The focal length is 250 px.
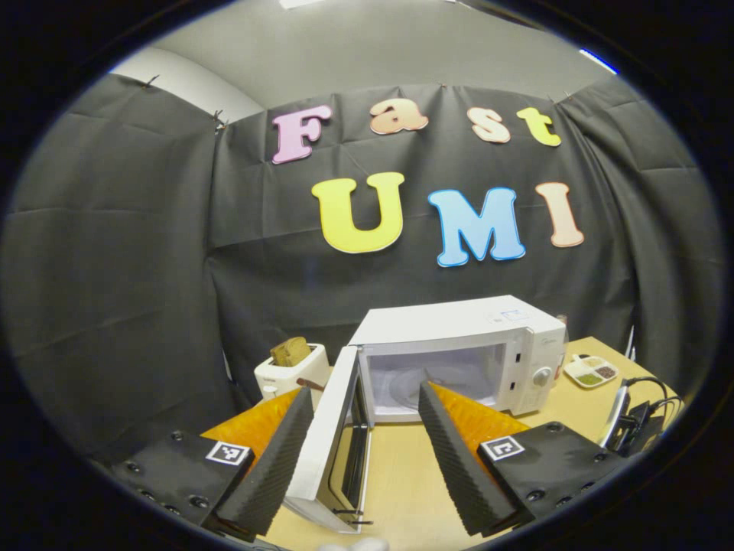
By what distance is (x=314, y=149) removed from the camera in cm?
91.0

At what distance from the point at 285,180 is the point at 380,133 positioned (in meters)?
0.467

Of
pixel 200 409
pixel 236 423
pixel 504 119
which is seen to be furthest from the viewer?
pixel 504 119

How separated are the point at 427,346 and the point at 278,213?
77.5cm

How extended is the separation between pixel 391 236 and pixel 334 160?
0.442 metres

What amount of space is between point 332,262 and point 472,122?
951 millimetres

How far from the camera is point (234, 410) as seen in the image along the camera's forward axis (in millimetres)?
815

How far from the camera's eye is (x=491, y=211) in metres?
0.823

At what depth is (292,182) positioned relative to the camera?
896mm

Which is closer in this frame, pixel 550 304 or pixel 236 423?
pixel 236 423

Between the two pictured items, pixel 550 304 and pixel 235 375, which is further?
pixel 235 375

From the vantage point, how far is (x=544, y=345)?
1.170 feet

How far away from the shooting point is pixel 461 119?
2.736 feet

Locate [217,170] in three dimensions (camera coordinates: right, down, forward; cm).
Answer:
(-68.9, -56.1, 88.3)

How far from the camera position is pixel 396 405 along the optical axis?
51.5cm

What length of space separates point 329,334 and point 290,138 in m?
0.979

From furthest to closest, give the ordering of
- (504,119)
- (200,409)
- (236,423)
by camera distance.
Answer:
1. (504,119)
2. (200,409)
3. (236,423)

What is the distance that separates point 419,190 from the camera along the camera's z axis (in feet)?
2.838

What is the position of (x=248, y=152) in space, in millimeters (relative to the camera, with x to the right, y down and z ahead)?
(-553, -659, 916)

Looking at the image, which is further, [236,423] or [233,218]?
[233,218]

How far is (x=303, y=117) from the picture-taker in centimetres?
92.3

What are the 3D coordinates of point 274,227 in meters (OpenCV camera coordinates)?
(-0.352, -0.209, 0.874)

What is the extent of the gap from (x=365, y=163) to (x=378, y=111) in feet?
1.185
